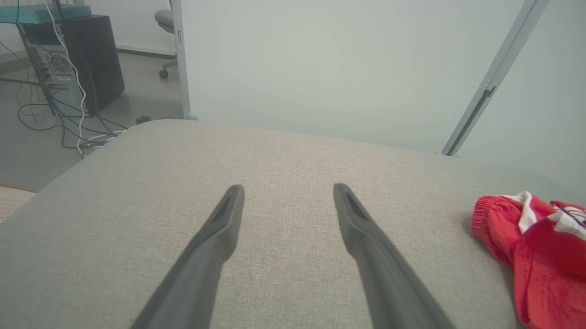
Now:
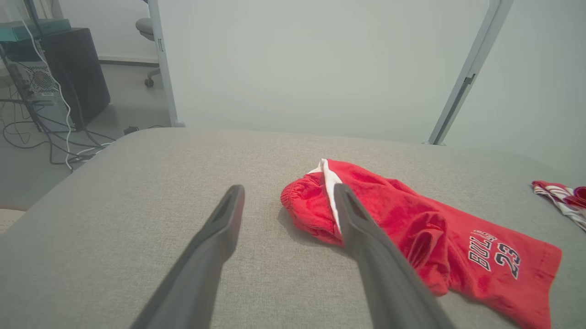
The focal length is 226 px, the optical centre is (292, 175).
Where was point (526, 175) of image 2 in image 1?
[542, 193]
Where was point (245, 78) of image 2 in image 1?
[261, 76]
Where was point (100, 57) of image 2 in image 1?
[117, 46]
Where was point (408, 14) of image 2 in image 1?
[432, 21]
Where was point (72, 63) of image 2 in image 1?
[90, 50]
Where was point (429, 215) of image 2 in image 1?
moved
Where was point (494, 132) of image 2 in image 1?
[510, 148]
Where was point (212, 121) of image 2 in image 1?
[224, 116]
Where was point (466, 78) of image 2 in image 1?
[485, 91]
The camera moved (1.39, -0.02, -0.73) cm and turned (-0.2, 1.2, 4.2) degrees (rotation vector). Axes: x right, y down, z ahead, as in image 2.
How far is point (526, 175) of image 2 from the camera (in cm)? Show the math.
Match in image 1: (542, 193)
Lens distortion: too large to triangulate
Depth ≈ 46.3 cm
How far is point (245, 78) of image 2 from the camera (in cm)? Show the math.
Match in image 1: (261, 76)
Lens distortion: small
Without the rotation = (261, 76) rotated by (0.2, -1.2, -4.2) degrees = (249, 77)
Disparity in x = 249 - 245 = 4 px, too small to triangulate
Depth ≈ 74.5 cm
